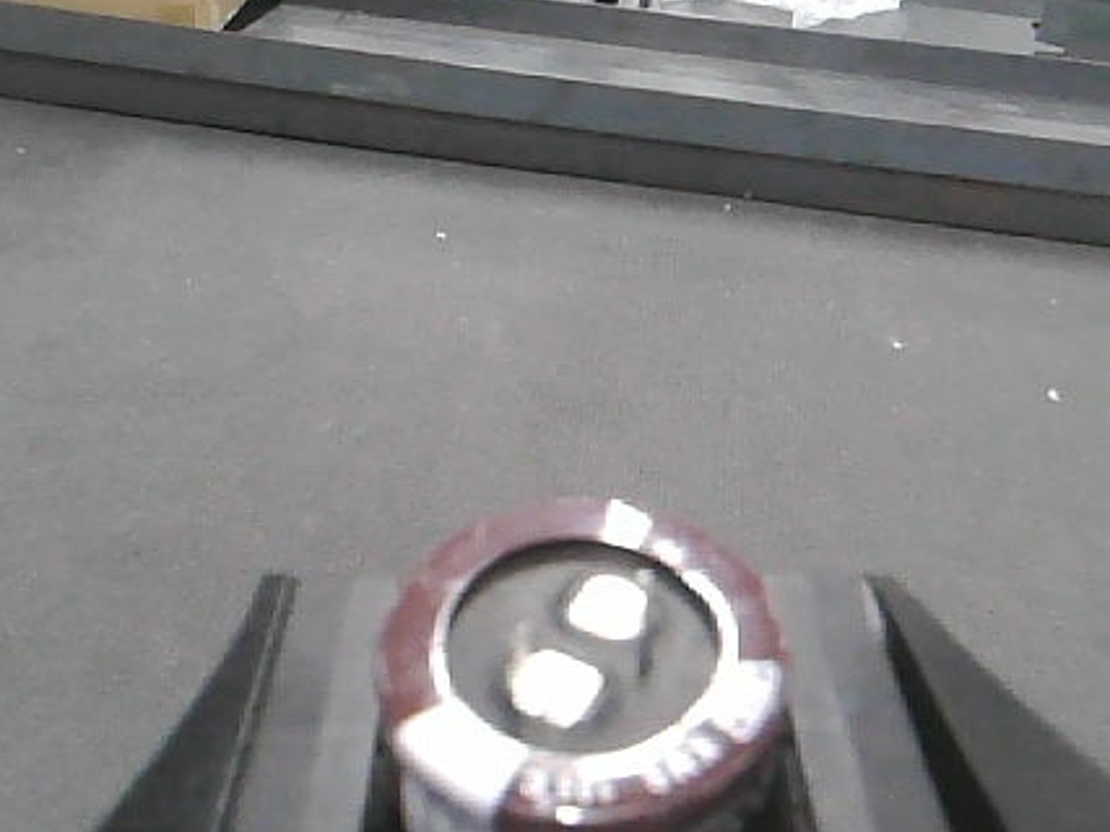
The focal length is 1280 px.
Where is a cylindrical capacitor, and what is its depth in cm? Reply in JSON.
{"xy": [586, 659], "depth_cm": 9.1}
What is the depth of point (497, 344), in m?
0.759
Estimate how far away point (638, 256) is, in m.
0.859
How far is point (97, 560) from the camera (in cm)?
58.7
